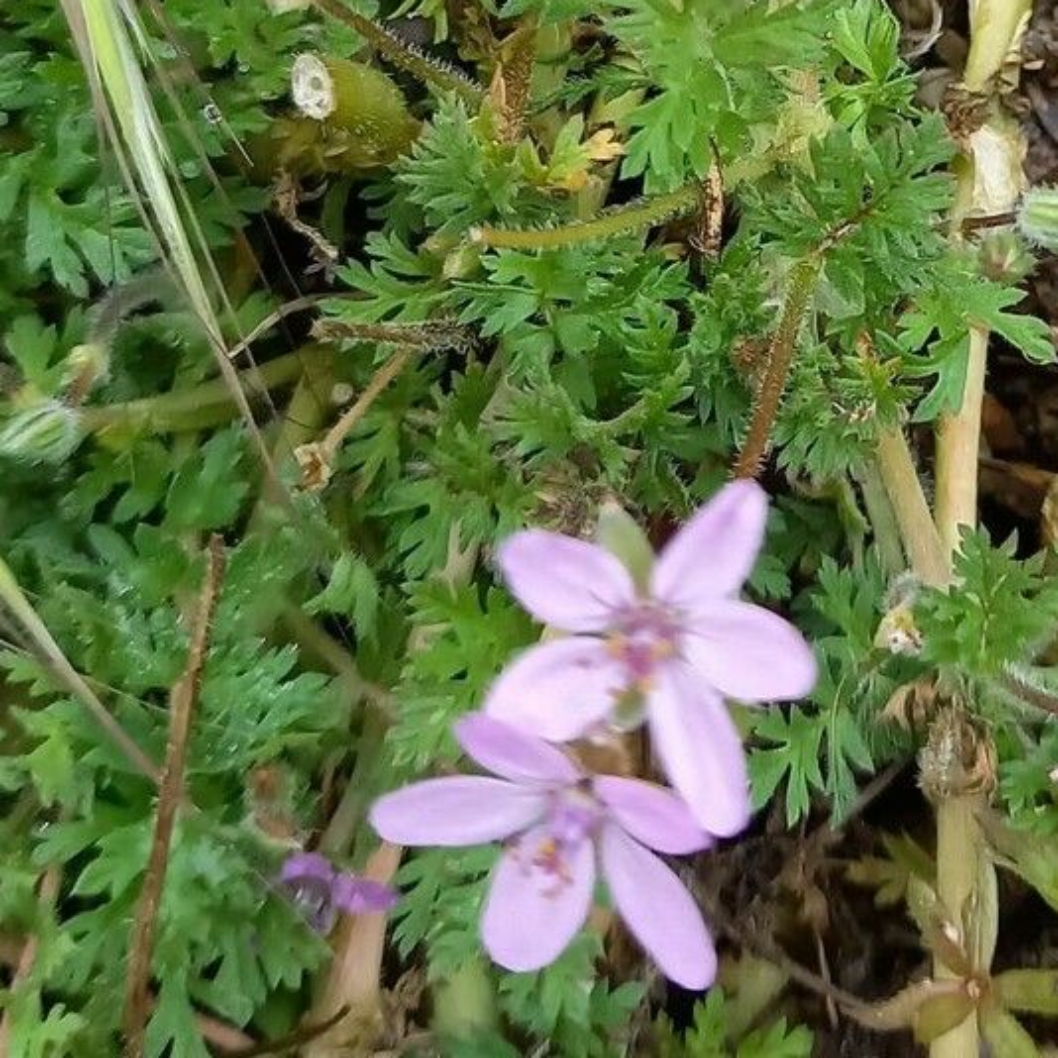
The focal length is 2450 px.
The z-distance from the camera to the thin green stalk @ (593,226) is 0.12 m.
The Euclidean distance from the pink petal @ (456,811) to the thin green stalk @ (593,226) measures 0.03 m.
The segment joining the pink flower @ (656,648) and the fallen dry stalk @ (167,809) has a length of 0.03 m.
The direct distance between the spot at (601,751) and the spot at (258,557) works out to 0.02 m.
